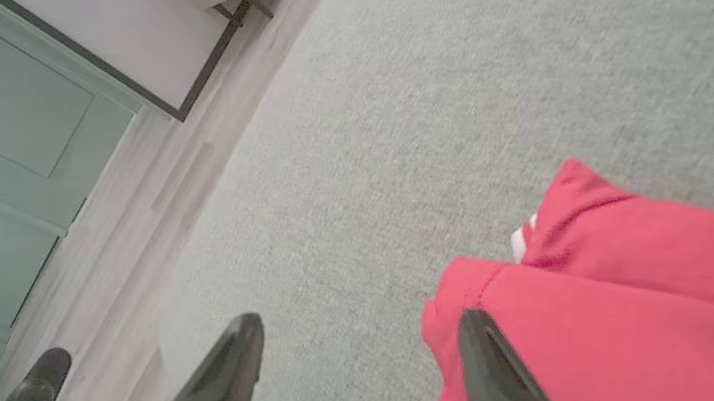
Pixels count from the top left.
Estimate depth: the surface at (x=421, y=387). Use cm.
18.6
The surface at (x=338, y=349) — depth, in cm?
23.9
Say the depth of the surface at (x=205, y=270). Use cm.
43.4
Next: depth of the surface at (x=348, y=190) minus depth of the surface at (x=472, y=80). Use cm.
4.2
From the surface at (x=446, y=248), how far is the surface at (x=338, y=349), in cm?
7.7
Could you work out the distance between the surface at (x=348, y=190) and the surface at (x=421, y=387), in cm?
14.2
